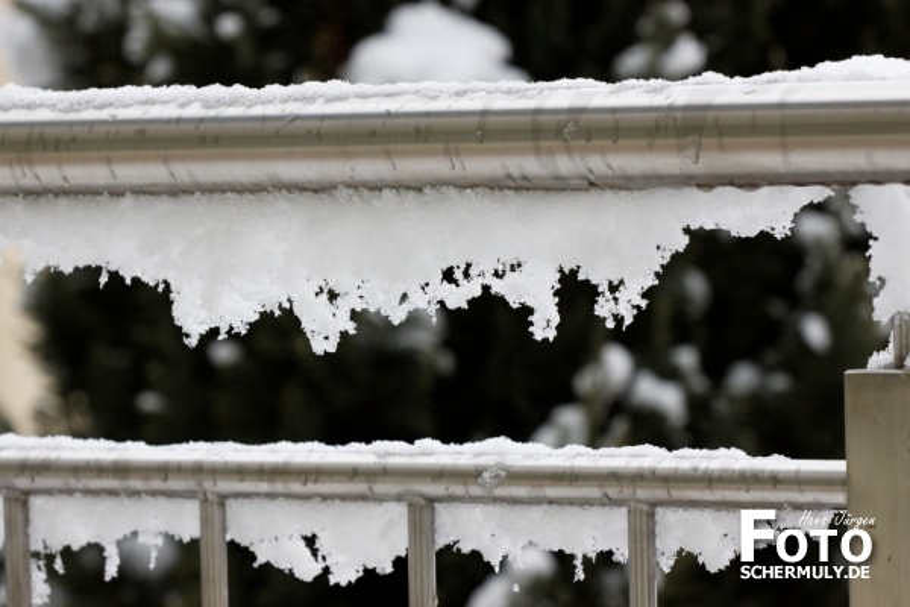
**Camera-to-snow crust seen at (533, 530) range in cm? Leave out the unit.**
113.7

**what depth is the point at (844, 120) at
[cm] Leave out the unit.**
91.9

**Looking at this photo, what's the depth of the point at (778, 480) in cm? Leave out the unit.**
108.4

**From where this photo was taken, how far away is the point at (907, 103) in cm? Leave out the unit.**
91.1

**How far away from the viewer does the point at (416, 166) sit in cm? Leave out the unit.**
97.8

